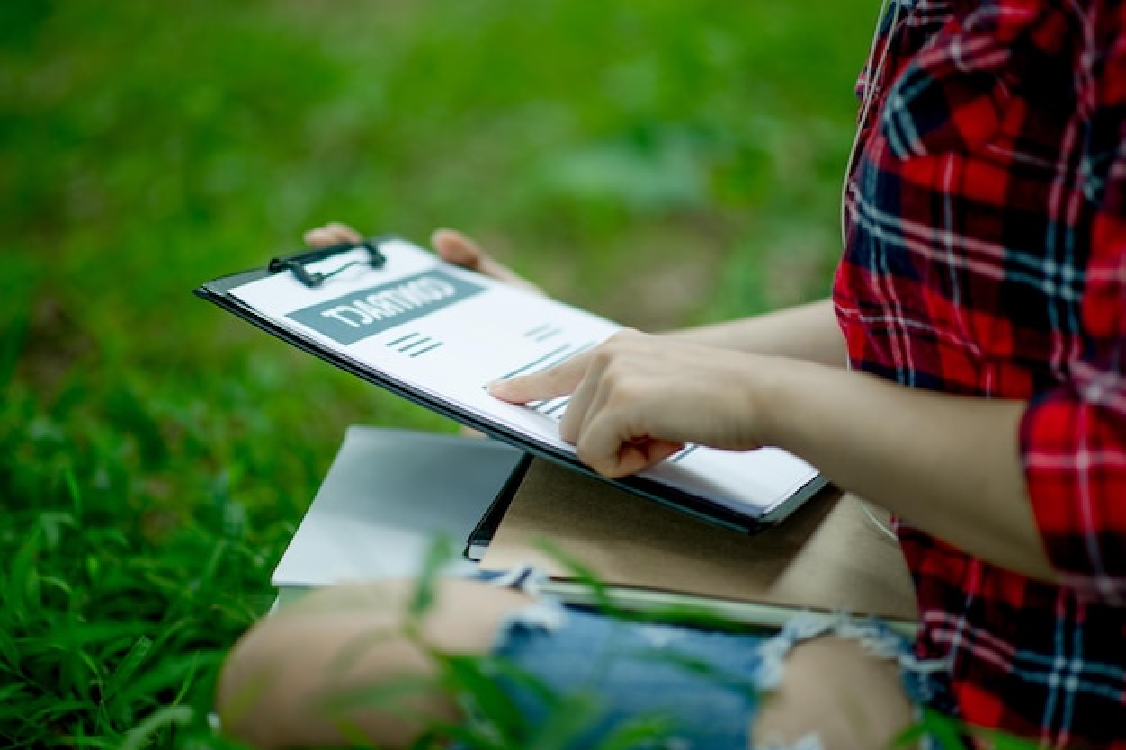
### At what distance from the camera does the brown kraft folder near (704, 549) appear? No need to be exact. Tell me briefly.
Approximately 73 centimetres.

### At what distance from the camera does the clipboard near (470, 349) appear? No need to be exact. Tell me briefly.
Approximately 82 centimetres.

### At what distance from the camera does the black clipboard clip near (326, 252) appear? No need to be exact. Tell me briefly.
Approximately 88 centimetres.

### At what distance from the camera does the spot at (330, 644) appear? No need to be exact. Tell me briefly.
Approximately 66 centimetres.

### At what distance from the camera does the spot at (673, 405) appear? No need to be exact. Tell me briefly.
Approximately 68 centimetres.

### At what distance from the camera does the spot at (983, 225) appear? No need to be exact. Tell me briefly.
Approximately 66 centimetres.

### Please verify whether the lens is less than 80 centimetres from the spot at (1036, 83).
Yep

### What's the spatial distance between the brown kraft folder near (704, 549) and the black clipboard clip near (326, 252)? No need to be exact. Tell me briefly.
Close to 27 centimetres.

